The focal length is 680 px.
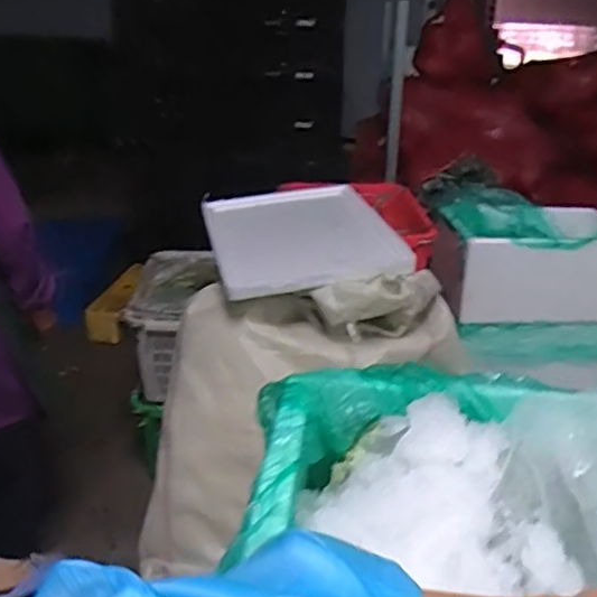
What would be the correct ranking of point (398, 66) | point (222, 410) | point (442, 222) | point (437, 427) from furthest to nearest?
1. point (398, 66)
2. point (442, 222)
3. point (222, 410)
4. point (437, 427)

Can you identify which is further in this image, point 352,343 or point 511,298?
point 511,298

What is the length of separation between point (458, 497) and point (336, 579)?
0.288 meters

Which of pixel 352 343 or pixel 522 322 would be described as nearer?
pixel 352 343

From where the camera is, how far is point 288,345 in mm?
1420

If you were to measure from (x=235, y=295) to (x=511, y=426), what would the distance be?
813mm

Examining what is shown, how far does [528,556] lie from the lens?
0.512 metres

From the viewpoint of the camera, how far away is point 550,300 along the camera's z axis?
73.72 inches

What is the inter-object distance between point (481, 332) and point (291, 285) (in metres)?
0.742

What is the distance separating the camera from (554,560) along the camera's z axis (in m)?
0.518

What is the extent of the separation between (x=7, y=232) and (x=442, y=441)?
990 mm

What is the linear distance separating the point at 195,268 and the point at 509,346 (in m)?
0.973

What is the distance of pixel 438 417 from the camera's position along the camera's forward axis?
63.9cm

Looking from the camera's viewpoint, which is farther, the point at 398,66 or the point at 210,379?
the point at 398,66

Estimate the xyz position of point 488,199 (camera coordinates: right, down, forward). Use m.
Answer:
(0.600, -0.310, 2.126)

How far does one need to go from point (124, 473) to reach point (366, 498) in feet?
5.122

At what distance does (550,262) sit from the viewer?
5.982 feet

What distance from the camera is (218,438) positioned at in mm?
1422

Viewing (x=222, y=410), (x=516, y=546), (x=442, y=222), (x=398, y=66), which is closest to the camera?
(x=516, y=546)

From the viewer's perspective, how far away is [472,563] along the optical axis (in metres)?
0.499

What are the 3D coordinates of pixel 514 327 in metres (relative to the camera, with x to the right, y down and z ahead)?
(0.615, 0.083, 1.910)

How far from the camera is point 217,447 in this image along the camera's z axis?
1422 millimetres

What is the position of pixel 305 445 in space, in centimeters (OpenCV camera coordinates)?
(0.6, 13.4, 61.7)
